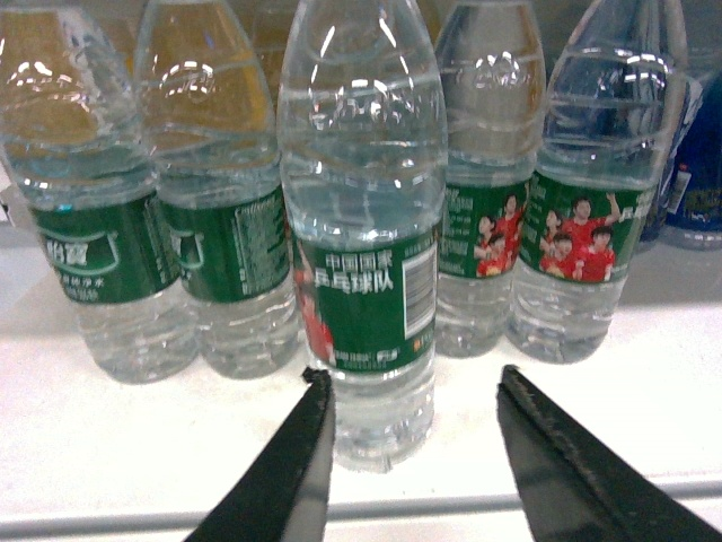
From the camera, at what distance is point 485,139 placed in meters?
0.209

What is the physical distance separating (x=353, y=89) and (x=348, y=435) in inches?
5.81

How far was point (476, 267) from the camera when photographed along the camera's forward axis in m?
0.243

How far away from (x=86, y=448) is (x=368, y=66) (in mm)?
234

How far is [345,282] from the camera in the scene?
150 millimetres

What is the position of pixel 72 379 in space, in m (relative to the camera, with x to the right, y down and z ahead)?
(-0.184, 0.059, 0.276)

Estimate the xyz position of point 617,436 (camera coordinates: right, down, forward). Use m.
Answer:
(0.130, 0.080, 0.238)

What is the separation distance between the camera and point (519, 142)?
0.213 meters

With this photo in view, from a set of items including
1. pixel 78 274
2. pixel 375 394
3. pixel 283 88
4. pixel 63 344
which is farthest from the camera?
pixel 63 344

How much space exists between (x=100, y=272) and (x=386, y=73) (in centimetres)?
17.5

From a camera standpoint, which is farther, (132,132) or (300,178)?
(132,132)

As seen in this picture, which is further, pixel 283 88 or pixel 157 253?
pixel 157 253

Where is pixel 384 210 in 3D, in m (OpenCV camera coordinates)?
(0.004, -0.023, 0.144)

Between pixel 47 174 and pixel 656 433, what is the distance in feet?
1.063

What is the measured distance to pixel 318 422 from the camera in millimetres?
84

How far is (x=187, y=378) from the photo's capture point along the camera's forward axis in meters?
0.276

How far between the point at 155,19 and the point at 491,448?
0.250m

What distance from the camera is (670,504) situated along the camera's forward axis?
63 mm

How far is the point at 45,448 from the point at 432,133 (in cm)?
25.0

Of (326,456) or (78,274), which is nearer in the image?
(326,456)

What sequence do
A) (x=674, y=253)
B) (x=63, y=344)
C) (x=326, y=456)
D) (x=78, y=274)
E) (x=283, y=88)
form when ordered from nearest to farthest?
(x=326, y=456)
(x=283, y=88)
(x=78, y=274)
(x=63, y=344)
(x=674, y=253)

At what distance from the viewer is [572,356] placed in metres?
0.279

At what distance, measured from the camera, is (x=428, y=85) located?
0.455 ft
